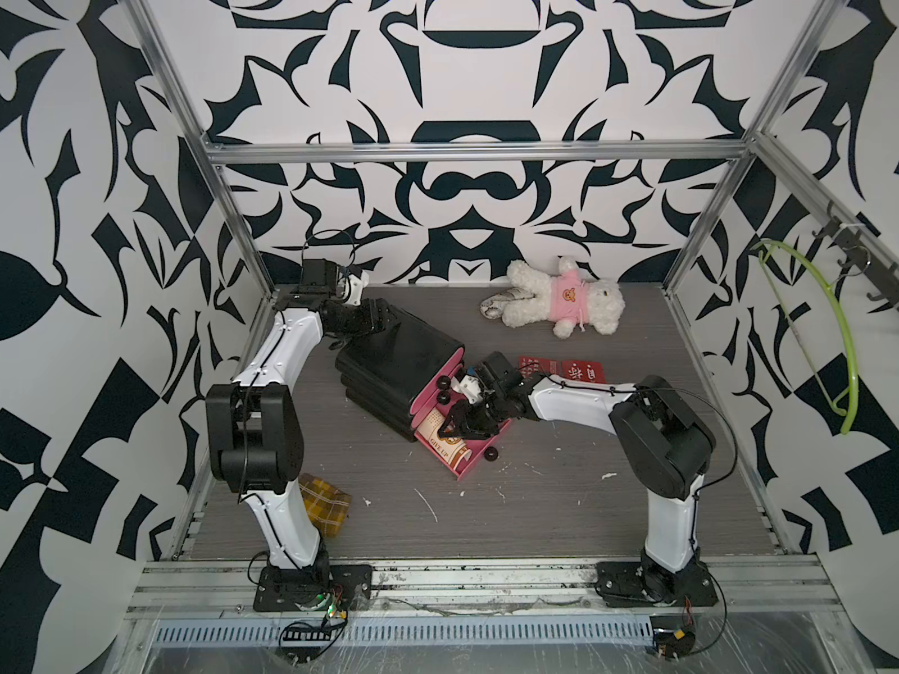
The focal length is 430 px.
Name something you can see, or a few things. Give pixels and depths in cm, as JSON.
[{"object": "green wire hanger", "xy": [854, 404], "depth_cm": 67.1}, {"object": "aluminium front rail", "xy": [163, 588], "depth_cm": 76.7}, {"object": "white teddy bear pink shirt", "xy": [572, 299], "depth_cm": 109.3}, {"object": "aluminium frame back crossbar", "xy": [303, 150], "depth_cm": 94.7}]
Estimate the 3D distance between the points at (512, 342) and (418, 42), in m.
0.696
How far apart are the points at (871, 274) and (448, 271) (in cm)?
88.0
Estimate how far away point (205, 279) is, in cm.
98.6
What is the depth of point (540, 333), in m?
1.115
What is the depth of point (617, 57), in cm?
81.8
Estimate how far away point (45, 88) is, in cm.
57.9
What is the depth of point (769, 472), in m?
0.902
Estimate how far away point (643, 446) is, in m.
0.507
